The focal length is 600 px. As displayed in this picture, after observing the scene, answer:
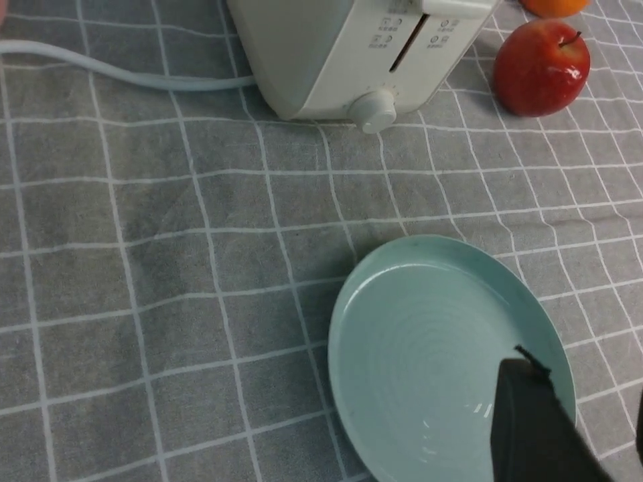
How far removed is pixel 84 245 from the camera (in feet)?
1.091

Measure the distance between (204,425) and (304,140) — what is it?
211 mm

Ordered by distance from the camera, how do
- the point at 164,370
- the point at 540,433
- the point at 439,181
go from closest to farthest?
the point at 540,433 → the point at 164,370 → the point at 439,181

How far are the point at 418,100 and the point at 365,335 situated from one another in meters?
0.170

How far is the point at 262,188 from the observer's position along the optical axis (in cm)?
40.3

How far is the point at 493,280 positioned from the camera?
1.382ft

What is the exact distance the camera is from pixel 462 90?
550 millimetres

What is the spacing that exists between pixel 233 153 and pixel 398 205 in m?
0.132

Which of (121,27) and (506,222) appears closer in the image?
(121,27)

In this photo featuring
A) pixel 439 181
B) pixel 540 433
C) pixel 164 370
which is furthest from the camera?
pixel 439 181

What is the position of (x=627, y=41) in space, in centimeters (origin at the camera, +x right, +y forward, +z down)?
(38.8, 75.3, -25.4)

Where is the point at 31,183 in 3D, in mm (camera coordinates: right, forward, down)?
(-154, 333, -31)

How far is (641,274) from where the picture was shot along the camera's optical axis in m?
0.549

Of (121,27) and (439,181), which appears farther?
(439,181)

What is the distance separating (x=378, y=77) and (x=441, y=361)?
0.606 ft

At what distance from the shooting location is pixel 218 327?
0.346 meters

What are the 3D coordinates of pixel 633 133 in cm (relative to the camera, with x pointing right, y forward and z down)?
(34.8, 65.9, -12.0)

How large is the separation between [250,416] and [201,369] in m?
0.038

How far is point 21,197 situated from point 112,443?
0.136 metres

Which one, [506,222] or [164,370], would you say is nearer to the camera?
[164,370]

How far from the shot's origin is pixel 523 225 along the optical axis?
1.652 feet

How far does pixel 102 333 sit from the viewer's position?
0.316m

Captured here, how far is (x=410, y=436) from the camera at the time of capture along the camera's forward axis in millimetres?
360
